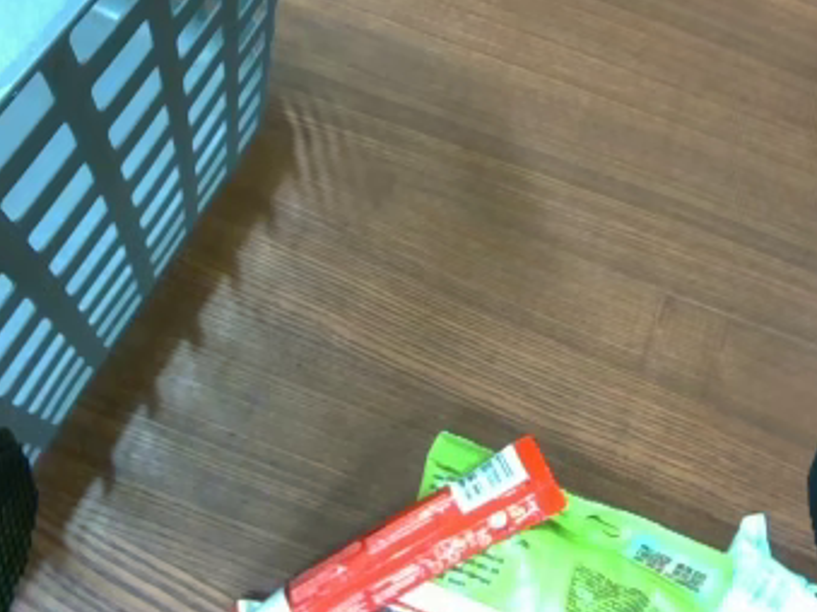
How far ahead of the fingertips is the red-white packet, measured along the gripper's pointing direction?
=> 175 mm
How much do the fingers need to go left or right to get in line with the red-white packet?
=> Right: 33 mm
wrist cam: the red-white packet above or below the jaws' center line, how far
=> Down: 194 mm
